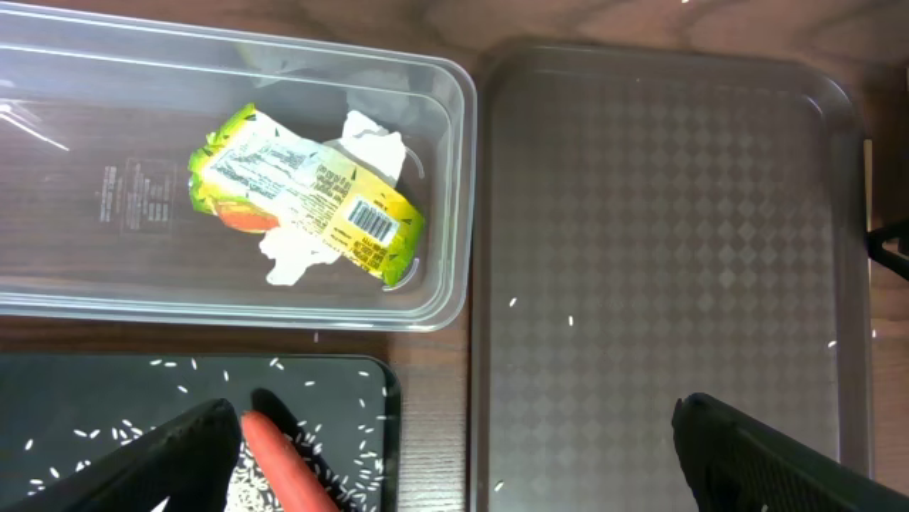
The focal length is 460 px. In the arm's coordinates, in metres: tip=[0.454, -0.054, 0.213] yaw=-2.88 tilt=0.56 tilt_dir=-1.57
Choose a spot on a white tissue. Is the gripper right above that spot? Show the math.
White tissue: at (298, 251)
Spot straight below the gripper: (405, 331)
Offset right in the image ≈ -0.068 m
Offset up in the image ≈ 0.052 m
Image right, in the arm's axes = (cos(yaw), sin(yaw)) = (cos(-2.88), sin(-2.88)) = (-0.966, -0.259)
Image up, in the arm's axes = (-sin(yaw), cos(yaw)) = (0.259, -0.966)
Move = offset right * image right + offset up * image up = -0.068 * (-0.966, -0.259) + 0.052 * (0.259, -0.966) = (0.079, -0.033) m
Target = tip + move = (0.454, -0.054) + (0.079, -0.033) = (0.533, -0.087) m
Distance to move = sqrt(0.079^2 + (-0.033)^2) = 0.086 m
Lined up (within 0.02 m)? 0.086 >= 0.02, so no
